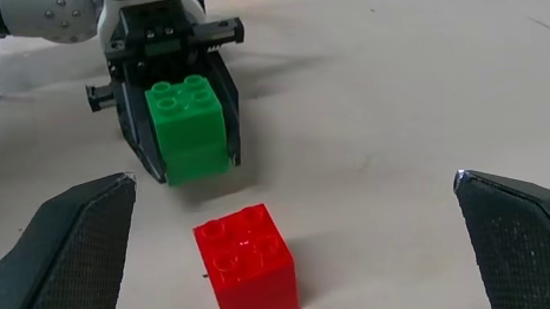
Q: For the green cube @ x=184, y=110 to be kept by the crop, which half of the frame should be trimmed off, left or right?
A: right B: left
A: A
Q: If I add a logo on one half, which half keeps it off the green cube @ x=184, y=110, right or left?
A: left B: right
A: B
